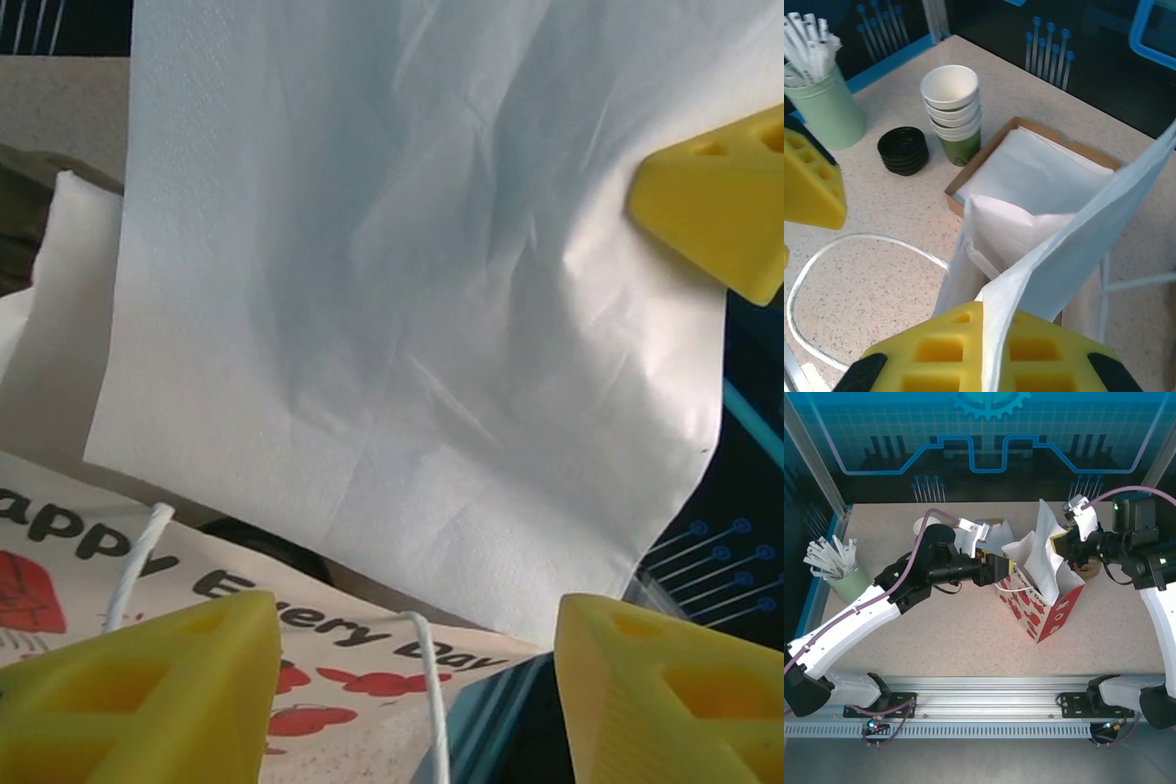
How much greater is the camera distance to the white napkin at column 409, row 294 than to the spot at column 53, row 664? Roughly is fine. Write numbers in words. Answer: Eleven centimetres
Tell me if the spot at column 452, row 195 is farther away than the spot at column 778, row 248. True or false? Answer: True
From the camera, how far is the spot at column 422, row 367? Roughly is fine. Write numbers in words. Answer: Nineteen centimetres
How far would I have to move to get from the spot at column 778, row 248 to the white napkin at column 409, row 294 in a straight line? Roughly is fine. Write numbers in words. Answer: Nine centimetres
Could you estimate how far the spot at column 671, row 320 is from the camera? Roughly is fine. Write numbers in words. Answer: Sixteen centimetres
